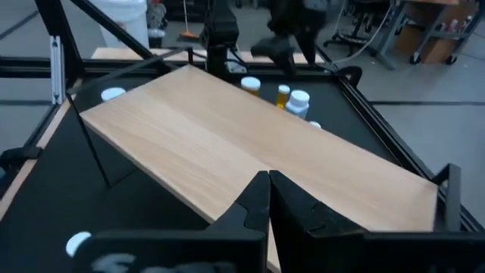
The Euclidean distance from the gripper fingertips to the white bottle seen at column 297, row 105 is 43.0 centimetres.
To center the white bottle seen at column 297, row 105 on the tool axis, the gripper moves 10.2 centimetres to the right and 6.3 centimetres down.
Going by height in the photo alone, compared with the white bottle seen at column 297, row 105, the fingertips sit lower.
